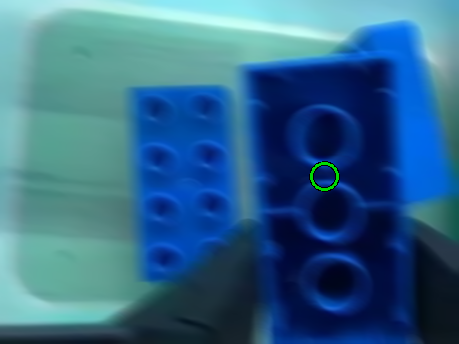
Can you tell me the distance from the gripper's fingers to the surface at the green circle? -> Something like 29mm.
